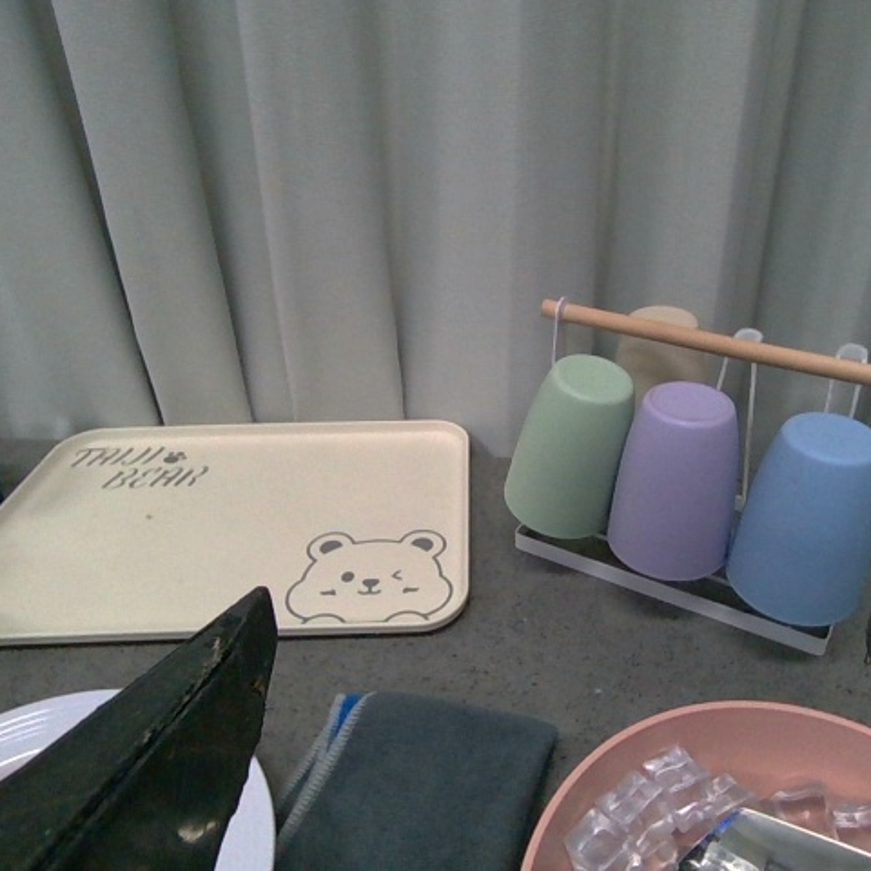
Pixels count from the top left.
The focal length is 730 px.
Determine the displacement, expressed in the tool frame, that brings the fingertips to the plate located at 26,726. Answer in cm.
left: 26.3 centimeters / down: 25.6 centimeters / forward: 18.1 centimeters
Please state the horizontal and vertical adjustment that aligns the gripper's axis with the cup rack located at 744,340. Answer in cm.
right: 15.1 centimeters / down: 10.6 centimeters
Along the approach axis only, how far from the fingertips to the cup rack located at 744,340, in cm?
36.4 centimeters
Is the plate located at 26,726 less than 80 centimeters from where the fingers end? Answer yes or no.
yes
